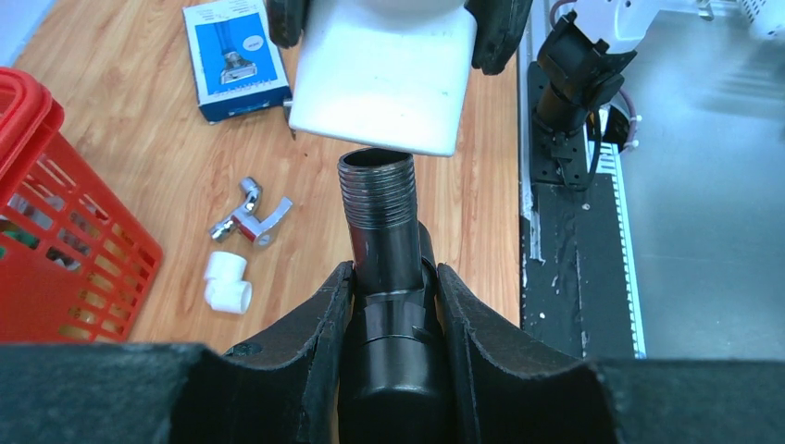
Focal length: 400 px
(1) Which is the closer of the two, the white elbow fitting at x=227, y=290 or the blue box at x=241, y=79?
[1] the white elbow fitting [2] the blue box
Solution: [1] the white elbow fitting
